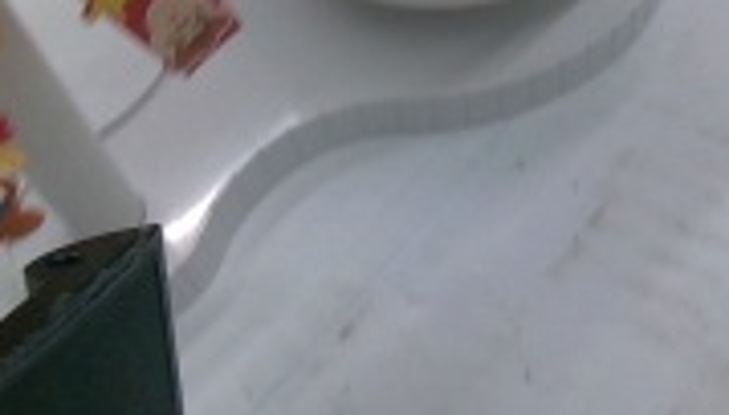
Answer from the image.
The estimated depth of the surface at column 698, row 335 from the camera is 21.7 cm.
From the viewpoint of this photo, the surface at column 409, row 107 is 25.8 cm away.
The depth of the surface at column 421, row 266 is 24.0 cm.
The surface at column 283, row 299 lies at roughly 24.0 cm from the camera.
